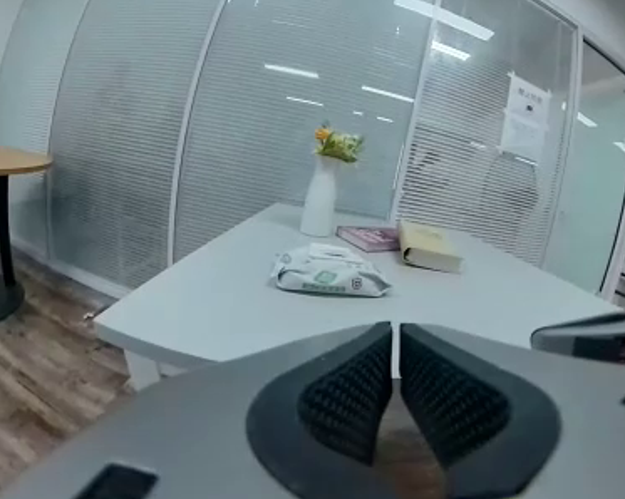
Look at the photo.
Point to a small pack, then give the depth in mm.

332,268, 423 millimeters

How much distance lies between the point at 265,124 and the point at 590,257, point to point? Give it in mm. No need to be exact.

It comes to 2474 millimeters.

